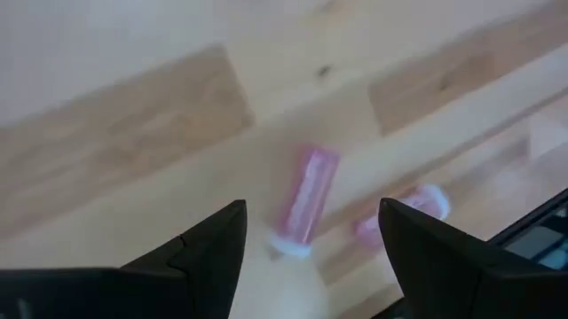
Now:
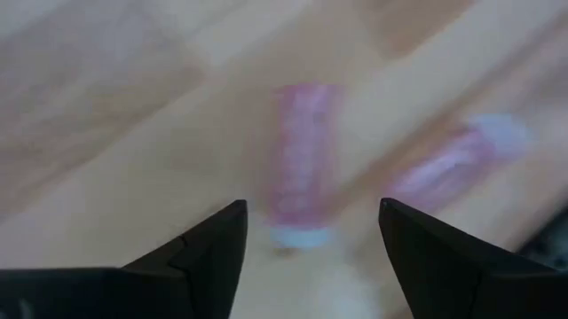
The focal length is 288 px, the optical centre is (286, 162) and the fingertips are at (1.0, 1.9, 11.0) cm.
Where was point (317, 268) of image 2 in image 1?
[295, 274]
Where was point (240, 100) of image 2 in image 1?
[274, 148]
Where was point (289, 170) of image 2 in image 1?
[294, 201]
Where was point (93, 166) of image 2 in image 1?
[159, 176]
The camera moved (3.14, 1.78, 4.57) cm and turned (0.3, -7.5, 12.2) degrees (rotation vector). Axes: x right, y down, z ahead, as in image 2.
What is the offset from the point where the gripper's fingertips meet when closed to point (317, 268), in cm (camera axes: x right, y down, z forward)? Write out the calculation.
Match in image 1: (295, 274)
Lens distortion: small
Without the rotation = (295, 274) rotated by (-0.3, 7.5, -12.2) degrees = (357, 269)
Disparity in x = 357 - 317 = 40 px
Pixels from centre = 357 - 286 = 71 px
Depth = (focal length * move right - pixels from centre * move ahead) / disparity = (288 * 3.14 - 71 * 4.57) / 40 = (904.32 - 324.47) / 40 = 579.85 / 40 = 14.5 cm
Right of the camera = (x - centre x) * depth / focal length = (317 - 286) * 14.5 / 288 = 1.6 cm
Down from the camera = (y - centre y) * depth / focal length = (268 - 162) * 14.5 / 288 = 5.3 cm
Offset = (right, down, depth) - fingertips = (1.6, 5.3, 14.5) - (1.0, 1.9, 11.0) = (0.6, 3.4, 3.5) cm
Between the fingers? no
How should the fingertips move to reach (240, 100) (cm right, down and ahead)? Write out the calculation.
Match in image 1: (274, 148)
Lens distortion: small
Without the rotation = (274, 148) rotated by (-0.3, 7.5, -12.2) degrees = (309, 148)
Disparity in x = 309 - 240 = 69 px
Pixels from centre = 309 - 286 = 23 px
Depth = (focal length * move right - pixels from centre * move ahead) / disparity = (288 * 3.14 - 23 * 4.57) / 69 = (904.32 - 105.11) / 69 = 799.21 / 69 = 11.6 cm
Right of the camera = (x - centre x) * depth / focal length = (240 - 286) * 11.6 / 288 = -1.9 cm
Down from the camera = (y - centre y) * depth / focal length = (100 - 162) * 11.6 / 288 = -2.5 cm
Offset = (right, down, depth) - fingertips = (-1.9, -2.5, 11.6) - (1.0, 1.9, 11.0) = (-2.9, -4.4, 0.6) cm
Between the fingers? no
